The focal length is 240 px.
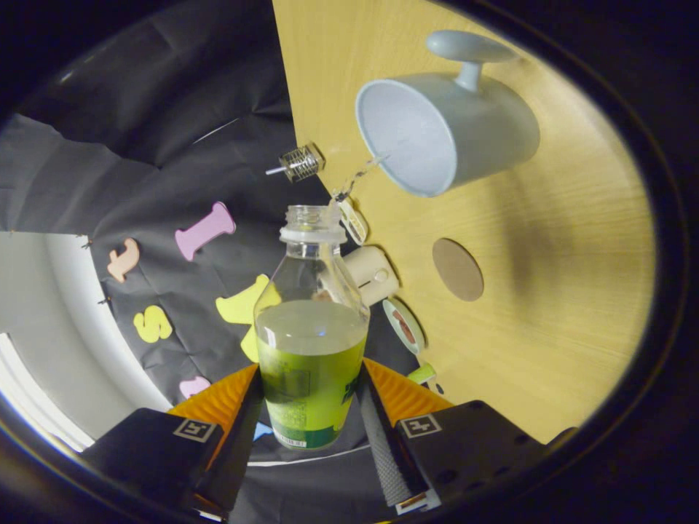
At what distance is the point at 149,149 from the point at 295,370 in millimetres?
1131

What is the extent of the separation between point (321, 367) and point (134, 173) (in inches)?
48.07

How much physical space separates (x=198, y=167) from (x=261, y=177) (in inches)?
12.80

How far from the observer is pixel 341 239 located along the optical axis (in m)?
0.110

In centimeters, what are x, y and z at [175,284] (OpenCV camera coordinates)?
(-73.3, 11.1, 79.1)

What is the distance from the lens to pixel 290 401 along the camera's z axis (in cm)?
10.2

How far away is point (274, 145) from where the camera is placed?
0.788 meters

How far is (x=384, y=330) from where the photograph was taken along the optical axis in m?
0.811

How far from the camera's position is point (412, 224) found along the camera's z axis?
357mm

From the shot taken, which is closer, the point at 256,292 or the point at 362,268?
the point at 362,268

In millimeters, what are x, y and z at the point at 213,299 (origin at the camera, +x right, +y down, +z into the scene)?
(-529, 171, 802)

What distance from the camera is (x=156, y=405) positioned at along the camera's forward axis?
782 mm

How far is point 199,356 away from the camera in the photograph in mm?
798

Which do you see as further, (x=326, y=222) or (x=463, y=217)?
(x=463, y=217)

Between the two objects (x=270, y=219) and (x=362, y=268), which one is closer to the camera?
(x=362, y=268)

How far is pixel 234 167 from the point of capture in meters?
0.786

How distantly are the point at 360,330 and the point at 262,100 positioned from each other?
1088 mm
